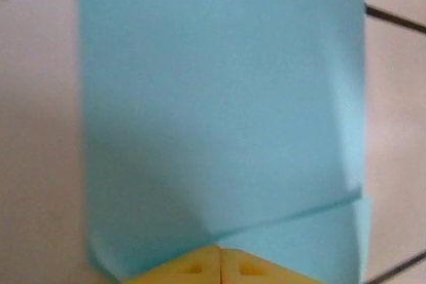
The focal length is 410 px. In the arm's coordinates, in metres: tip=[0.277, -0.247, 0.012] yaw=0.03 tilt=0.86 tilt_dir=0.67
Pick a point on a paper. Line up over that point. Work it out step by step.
Paper: pixel (222, 59)
Where the gripper would land: (204, 265)
Offset right in the picture ≈ 0.005 m
Offset up in the picture ≈ 0.049 m
Picture right, in the arm's axes = (cos(yaw), sin(yaw)) = (cos(0.03), sin(0.03)) = (1.000, 0.030)
Picture up, in the arm's axes = (-sin(yaw), cos(yaw)) = (-0.030, 1.000)
Move = offset right * picture right + offset up * picture up = 0.005 * (1.000, 0.030) + 0.049 * (-0.030, 1.000) = (0.004, 0.049) m
Goal = tip + move = (0.277, -0.247) + (0.004, 0.049) = (0.281, -0.198) m
Length of the move = sqrt(0.004^2 + 0.049^2) = 0.049 m
Already lined up (within 0.02 m)? 0.049 >= 0.02, so no
